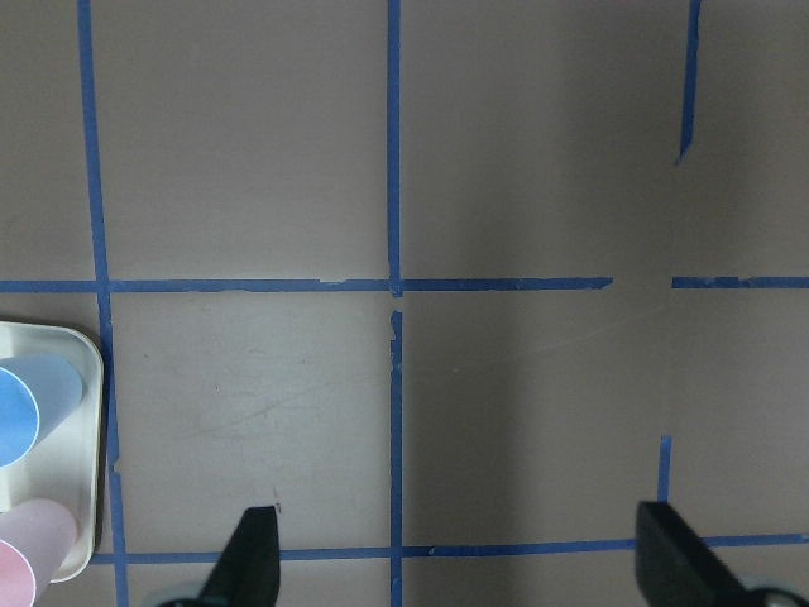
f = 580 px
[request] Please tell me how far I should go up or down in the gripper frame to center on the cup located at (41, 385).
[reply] down by 2.8 centimeters
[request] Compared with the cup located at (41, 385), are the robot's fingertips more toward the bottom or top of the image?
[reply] bottom
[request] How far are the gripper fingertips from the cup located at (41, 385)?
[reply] 38.4 centimeters
